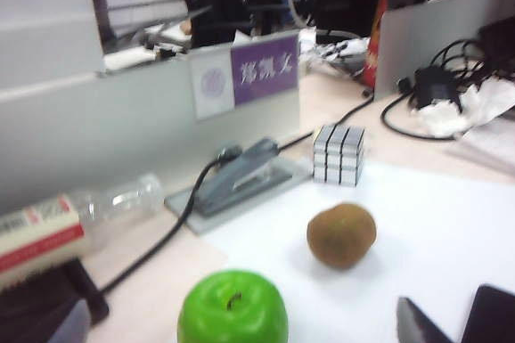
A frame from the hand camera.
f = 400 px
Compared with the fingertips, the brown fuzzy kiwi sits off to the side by 6.5 cm right.
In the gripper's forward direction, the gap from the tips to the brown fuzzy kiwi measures 22.1 cm.
